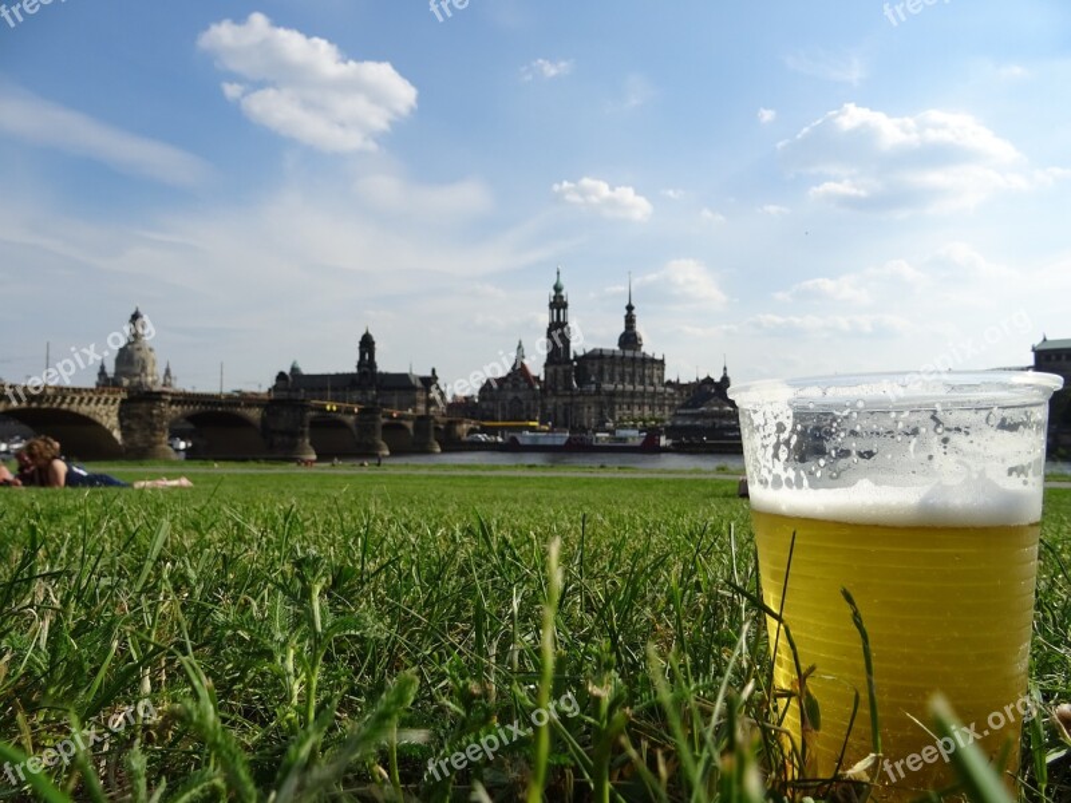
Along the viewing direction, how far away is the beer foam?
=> around 28.3 centimetres
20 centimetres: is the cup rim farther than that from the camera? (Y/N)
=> Y
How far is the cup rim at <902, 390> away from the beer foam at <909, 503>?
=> around 3.2 centimetres
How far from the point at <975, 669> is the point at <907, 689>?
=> around 2.0 centimetres
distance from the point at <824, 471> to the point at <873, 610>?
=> around 4.1 centimetres
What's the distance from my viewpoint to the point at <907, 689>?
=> around 28.1 centimetres
